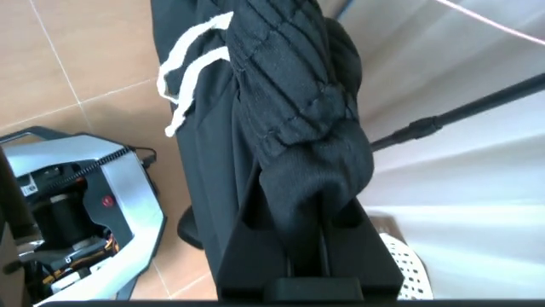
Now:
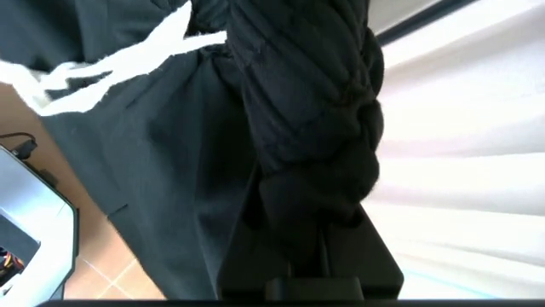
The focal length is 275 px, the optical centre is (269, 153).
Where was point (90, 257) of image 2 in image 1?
[161, 265]
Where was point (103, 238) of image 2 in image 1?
[176, 252]
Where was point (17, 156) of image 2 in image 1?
[142, 165]
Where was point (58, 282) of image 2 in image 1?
[134, 273]
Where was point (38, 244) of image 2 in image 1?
[132, 236]
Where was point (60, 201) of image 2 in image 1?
[157, 207]
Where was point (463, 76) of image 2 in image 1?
out of view
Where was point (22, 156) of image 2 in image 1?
[145, 165]
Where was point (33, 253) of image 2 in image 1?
[126, 243]
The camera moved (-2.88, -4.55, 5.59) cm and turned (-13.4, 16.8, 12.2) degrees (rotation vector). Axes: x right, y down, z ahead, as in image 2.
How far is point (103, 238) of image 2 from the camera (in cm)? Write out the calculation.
Same point in image 1: (176, 252)
Lens distortion: small
Corrected for the turn = (176, 252) rotated by (13.4, -16.8, -12.2) degrees = (104, 220)
Shift in y = 220 - 238 = -18 px
Pixels from centre = 220 - 153 = 67 px
Depth = (focal length * move down - pixels from centre * move ahead) / shift = (275 * (-4.55) - 67 * 5.59) / (-18) = (-1251.25 - 374.53) / (-18) = -1625.78 / (-18) = 90.3 cm
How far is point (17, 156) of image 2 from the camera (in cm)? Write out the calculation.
Same point in image 1: (142, 165)
Lens distortion: small
Corrected for the turn = (142, 165) rotated by (13.4, -16.8, -12.2) degrees = (24, 138)
Shift in y = 138 - 156 = -18 px
Pixels from centre = 138 - 153 = -15 px
Depth = (focal length * move down - pixels from centre * move ahead) / shift = (275 * (-4.55) - (-15) * 5.59) / (-18) = (-1251.25 - (-83.85)) / (-18) = -1167.4 / (-18) = 64.9 cm
